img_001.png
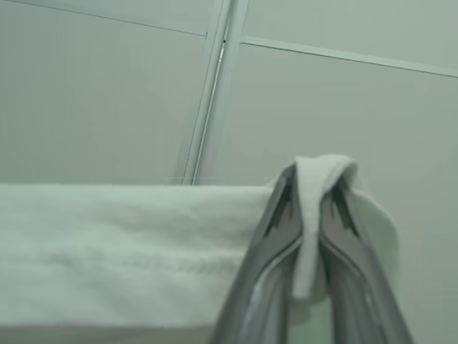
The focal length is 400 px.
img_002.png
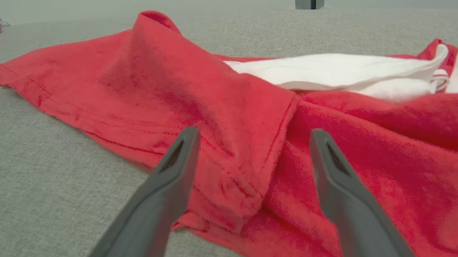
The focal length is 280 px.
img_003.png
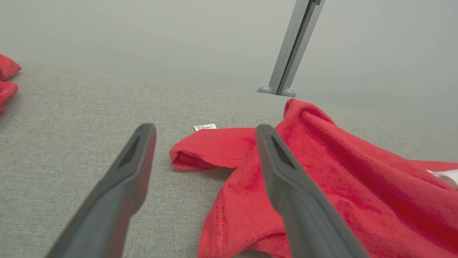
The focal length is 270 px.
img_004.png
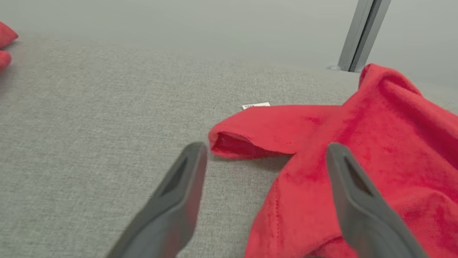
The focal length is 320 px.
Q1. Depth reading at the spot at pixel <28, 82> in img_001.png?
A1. About 0.928 meters.

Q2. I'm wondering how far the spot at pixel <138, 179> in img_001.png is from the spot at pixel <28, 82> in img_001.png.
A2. I get 0.325 meters.

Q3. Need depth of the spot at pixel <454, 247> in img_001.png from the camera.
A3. About 0.734 meters from the camera.

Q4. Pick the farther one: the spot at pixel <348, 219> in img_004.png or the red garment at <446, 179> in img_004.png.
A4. The red garment at <446, 179> in img_004.png is further away.

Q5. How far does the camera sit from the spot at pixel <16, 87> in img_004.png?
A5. The depth is 0.293 meters.

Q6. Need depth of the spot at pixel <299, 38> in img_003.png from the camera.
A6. Around 0.696 meters.

